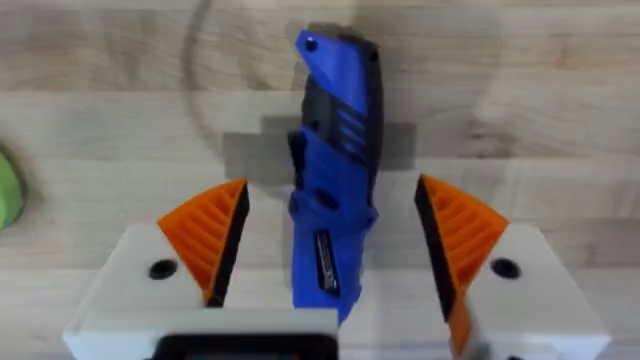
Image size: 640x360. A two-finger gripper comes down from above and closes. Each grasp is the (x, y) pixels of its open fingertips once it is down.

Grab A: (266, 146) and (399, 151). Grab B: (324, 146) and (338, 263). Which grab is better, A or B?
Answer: A

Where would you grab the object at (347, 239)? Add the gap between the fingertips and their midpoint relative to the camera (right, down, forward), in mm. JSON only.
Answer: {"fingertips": [[273, 177], [390, 178]], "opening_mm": 76, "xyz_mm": [5, 2, 236]}

